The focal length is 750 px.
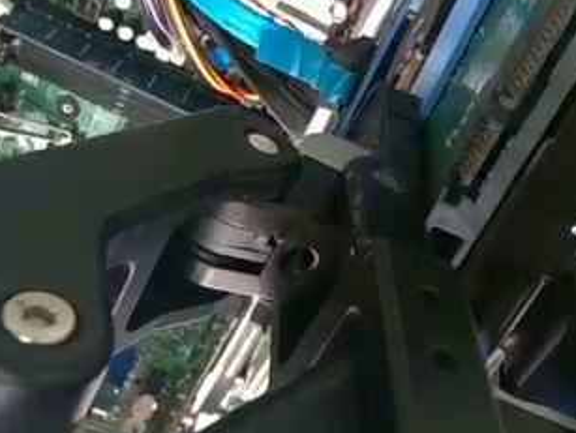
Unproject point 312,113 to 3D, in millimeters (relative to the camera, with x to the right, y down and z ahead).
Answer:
(10, -40, 293)

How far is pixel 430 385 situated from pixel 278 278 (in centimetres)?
3.7

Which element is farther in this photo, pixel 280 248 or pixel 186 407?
pixel 186 407

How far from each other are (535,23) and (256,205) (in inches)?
1.96

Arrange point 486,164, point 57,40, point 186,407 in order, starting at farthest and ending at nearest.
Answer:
1. point 186,407
2. point 57,40
3. point 486,164

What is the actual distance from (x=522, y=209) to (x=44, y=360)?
0.248 feet

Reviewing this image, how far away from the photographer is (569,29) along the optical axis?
0.339ft

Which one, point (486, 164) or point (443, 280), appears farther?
point (486, 164)

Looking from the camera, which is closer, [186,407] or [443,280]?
[443,280]

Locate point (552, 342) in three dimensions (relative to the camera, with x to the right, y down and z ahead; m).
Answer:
(0.042, 0.020, 0.115)

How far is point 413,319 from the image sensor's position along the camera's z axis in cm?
8.4

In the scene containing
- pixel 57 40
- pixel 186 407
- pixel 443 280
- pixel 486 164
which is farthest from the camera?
pixel 186 407

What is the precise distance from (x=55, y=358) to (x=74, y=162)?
31mm

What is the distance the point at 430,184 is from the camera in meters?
0.126

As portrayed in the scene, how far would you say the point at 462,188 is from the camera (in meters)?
0.119

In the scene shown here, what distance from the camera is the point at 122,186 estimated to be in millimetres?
92

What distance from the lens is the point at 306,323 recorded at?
106 millimetres

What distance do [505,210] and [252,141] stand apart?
0.134ft

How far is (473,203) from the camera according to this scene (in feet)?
0.388

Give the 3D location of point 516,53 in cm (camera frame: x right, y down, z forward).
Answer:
(3.5, -2.5, 11.1)

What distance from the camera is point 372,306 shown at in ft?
0.285

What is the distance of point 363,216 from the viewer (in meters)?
0.107

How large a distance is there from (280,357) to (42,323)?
40 millimetres
